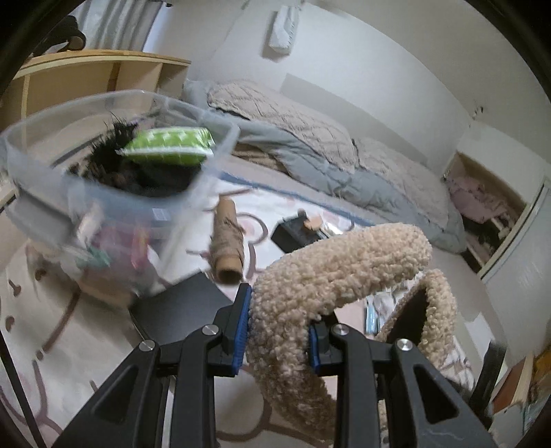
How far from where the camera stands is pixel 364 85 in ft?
3.052

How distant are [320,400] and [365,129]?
1393 mm

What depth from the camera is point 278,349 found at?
0.082 meters

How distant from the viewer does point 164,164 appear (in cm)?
27.1

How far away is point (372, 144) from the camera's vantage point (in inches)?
37.21

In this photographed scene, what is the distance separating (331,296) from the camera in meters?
0.086

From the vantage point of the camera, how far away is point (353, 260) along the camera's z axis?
0.306 ft

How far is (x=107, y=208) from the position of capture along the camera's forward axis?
0.098 meters

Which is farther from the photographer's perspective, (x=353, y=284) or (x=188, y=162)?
(x=188, y=162)

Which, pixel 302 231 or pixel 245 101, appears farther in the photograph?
pixel 245 101

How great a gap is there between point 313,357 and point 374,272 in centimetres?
4.6

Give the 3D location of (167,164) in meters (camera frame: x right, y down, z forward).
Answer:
(-0.158, -0.107, 0.274)

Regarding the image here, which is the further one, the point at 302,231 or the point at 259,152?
the point at 259,152

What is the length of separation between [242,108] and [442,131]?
1423mm

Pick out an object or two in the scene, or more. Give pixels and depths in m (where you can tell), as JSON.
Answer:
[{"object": "beige fleece headband", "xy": [331, 272], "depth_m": 0.093}, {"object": "green pack", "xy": [169, 146], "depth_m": 0.254}, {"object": "clear plastic bin", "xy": [114, 193]}]

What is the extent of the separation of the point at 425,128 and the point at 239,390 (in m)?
1.676

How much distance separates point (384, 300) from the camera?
43.6 centimetres

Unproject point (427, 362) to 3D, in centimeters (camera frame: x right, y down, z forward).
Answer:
(5.6, 4.6, 5.2)
